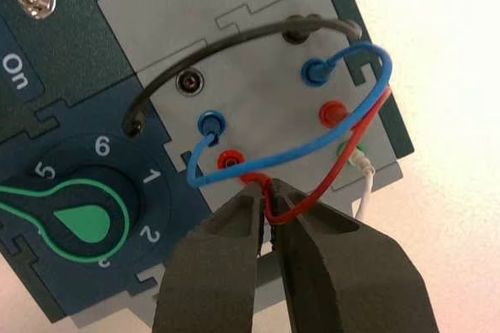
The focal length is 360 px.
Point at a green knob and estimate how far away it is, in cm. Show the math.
Pixel: (79, 219)
Endpoints: (56, 185), (62, 257)
Size in the image = √((62 - 56)² + (257 - 185)²) = 72 px
Physical size ≈ 3.5 cm
Distance = focal length · physical size / size in the image = 360 · 3.5 / 72 = 17.5 cm
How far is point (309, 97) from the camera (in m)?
0.180
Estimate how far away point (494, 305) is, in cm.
31.0
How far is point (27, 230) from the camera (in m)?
0.186
